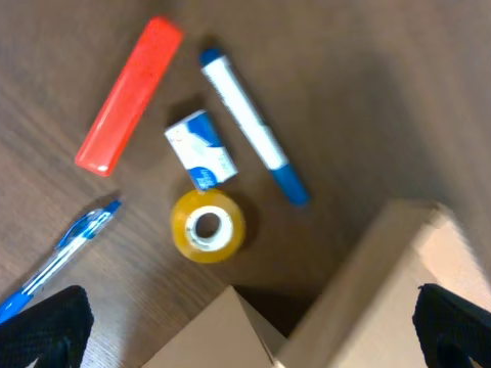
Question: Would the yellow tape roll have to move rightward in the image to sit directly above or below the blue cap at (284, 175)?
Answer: yes

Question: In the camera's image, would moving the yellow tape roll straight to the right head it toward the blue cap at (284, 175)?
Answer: yes

